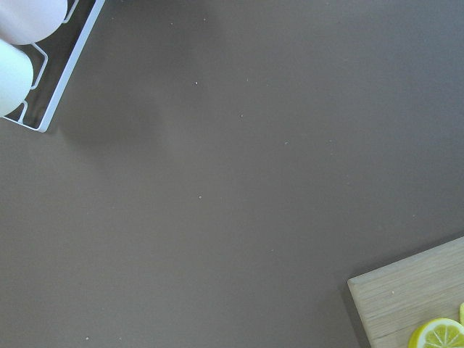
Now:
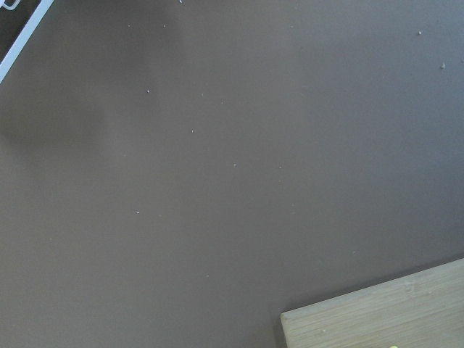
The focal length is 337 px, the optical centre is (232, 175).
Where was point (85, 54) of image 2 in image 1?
[136, 56]
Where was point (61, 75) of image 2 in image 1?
[117, 78]
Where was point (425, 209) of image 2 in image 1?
out of view
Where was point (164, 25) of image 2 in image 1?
[204, 18]
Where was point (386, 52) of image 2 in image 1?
out of view
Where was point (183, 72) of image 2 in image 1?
[228, 60]
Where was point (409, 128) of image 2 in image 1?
out of view
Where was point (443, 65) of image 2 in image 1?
out of view
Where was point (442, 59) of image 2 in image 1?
out of view
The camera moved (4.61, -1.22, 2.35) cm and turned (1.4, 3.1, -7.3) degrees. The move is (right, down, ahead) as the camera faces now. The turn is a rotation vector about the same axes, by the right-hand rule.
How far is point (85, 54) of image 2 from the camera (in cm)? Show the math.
In image 1: (136, 56)
Lens distortion: small
Without the rotation = (136, 56) rotated by (-1.4, -3.1, 7.3) degrees = (133, 51)
Shift in x = 133 − 85 = 48 px
Pixels from centre = 133 − 232 = -99 px
Depth = (focal length × move right − pixels from centre × move ahead) / shift = (337 × 4.61 − (-99) × 2.35) / 48 = (1553.57 − (-232.65)) / 48 = 1786.22 / 48 = 37.2 cm
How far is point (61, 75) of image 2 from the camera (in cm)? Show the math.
In image 1: (117, 78)
Lens distortion: small
Without the rotation = (117, 78) rotated by (-1.4, -3.1, 7.3) degrees = (110, 70)
Shift in x = 110 − 61 = 49 px
Pixels from centre = 110 − 232 = -122 px
Depth = (focal length × move right − pixels from centre × move ahead) / shift = (337 × 4.61 − (-122) × 2.35) / 49 = (1553.57 − (-286.7)) / 49 = 1840.27 / 49 = 37.6 cm
